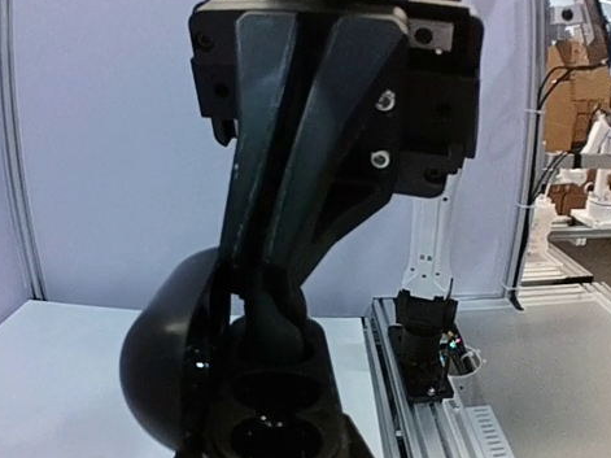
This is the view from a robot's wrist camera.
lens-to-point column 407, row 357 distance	65 cm
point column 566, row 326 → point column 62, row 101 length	107 cm
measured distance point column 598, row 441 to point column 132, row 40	98 cm
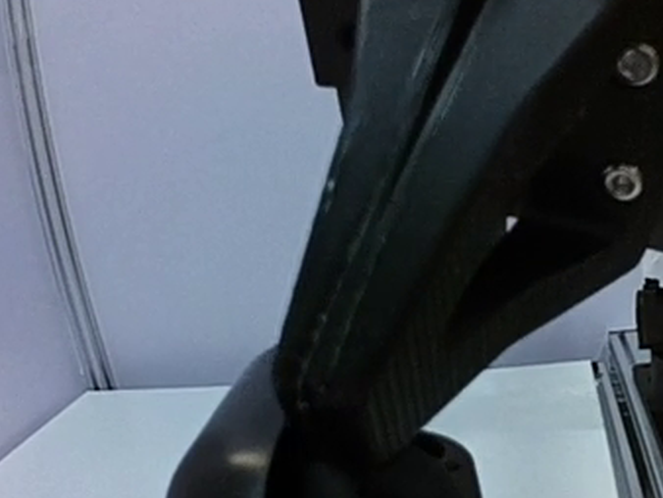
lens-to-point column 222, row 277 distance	89 cm
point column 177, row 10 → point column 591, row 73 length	83 cm
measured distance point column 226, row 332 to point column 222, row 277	8 cm
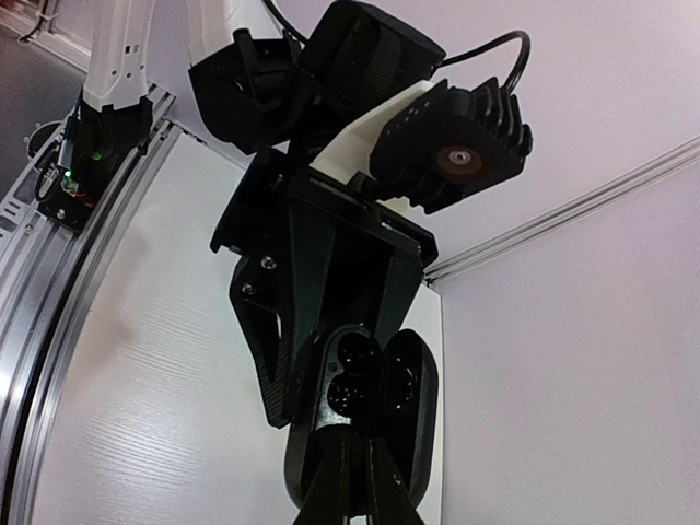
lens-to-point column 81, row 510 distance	26 cm
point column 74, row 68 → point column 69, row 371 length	47 cm
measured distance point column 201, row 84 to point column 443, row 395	77 cm
